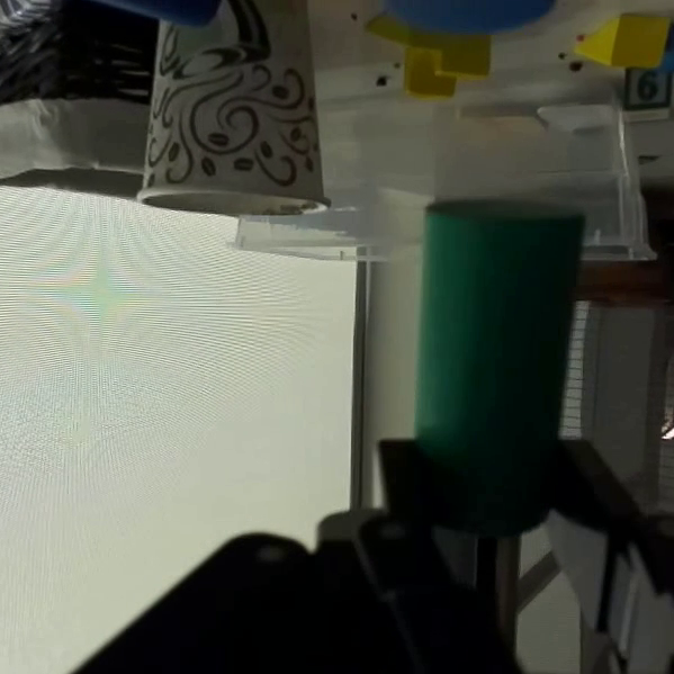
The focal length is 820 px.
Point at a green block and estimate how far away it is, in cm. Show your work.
Location: (500, 349)
Endpoints: (473, 531), (506, 202)
Span in the image = √((506 - 473)² + (531 - 202)²) = 331 px
Real span ≈ 5.9 cm
Distance = focal length × real span / span in the image = 820 × 5.9 / 331 = 14.6 cm
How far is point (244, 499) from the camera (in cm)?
101.7
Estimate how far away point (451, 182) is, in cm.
75.9
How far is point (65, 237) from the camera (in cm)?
76.2
